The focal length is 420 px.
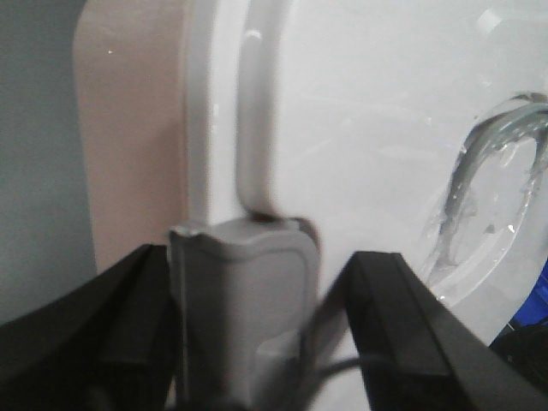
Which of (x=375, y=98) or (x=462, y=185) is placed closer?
(x=375, y=98)

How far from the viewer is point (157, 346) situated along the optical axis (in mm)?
82

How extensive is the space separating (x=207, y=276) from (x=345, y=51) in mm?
55

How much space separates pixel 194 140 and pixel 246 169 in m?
0.012

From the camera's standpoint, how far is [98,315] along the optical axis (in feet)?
0.251

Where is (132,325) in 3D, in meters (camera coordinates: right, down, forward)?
(-0.025, 0.027, 0.081)

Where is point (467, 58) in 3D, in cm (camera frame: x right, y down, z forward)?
(6.0, -3.7, 12.6)

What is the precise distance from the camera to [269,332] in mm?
97

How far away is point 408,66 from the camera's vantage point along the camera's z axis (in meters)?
0.107

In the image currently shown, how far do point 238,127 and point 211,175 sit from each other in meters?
0.011

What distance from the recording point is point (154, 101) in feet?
0.297

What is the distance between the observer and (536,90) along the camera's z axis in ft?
0.544

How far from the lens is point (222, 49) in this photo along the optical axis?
3.12 inches

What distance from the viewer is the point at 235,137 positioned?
0.284 ft

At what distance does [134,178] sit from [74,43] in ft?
0.126

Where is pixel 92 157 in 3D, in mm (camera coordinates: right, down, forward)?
(-46, -8, 116)

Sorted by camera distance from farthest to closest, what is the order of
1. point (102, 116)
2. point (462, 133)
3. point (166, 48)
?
point (462, 133)
point (102, 116)
point (166, 48)

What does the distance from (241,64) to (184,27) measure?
0.041ft

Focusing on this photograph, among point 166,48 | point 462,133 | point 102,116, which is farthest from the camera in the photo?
point 462,133

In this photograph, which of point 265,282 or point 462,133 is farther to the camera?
point 462,133

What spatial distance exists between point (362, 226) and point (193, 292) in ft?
0.167

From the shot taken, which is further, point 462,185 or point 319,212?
point 462,185

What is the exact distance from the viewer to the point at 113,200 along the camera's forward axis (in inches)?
4.57
